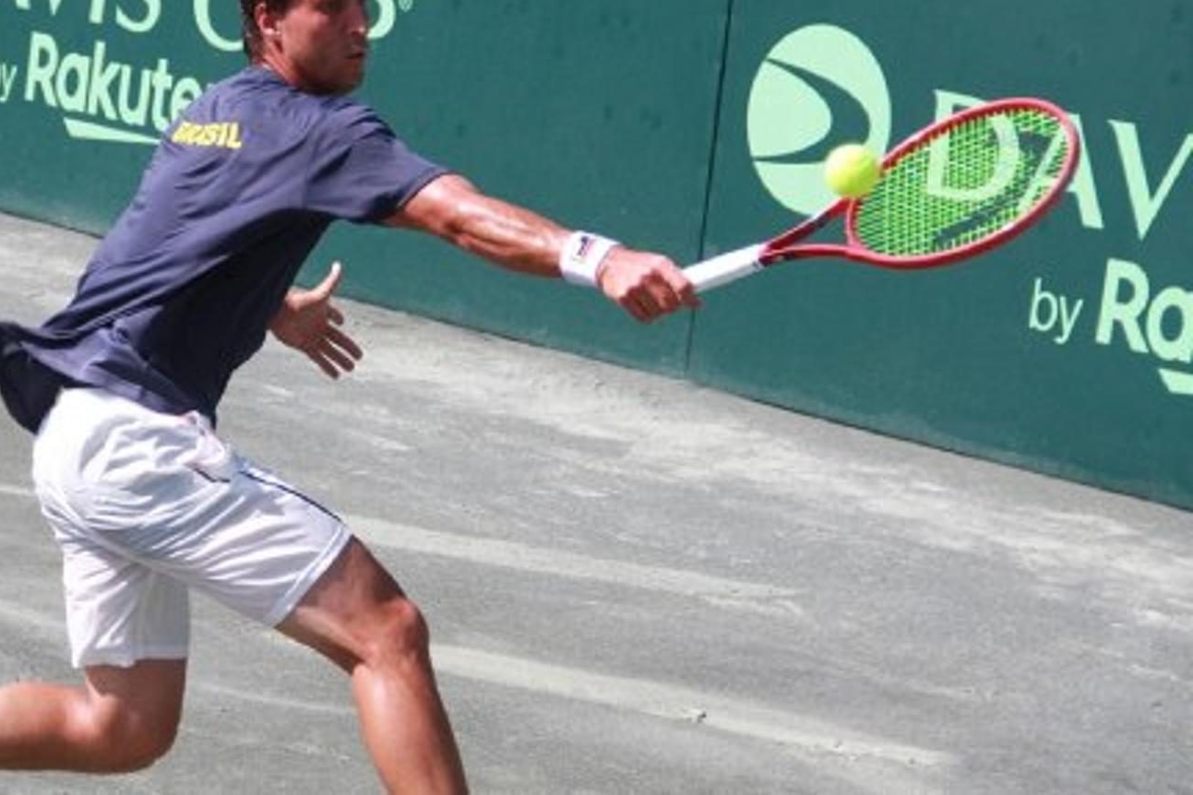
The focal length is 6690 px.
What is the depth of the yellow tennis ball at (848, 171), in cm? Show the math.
Endpoints: (823, 170), (880, 170)
True size ~ 10.5 cm
Size in the image = 880 - 823 = 57 px
Depth = focal length * true size / size in the image = 6690 * 10.5 / 57 = 1232.4 cm
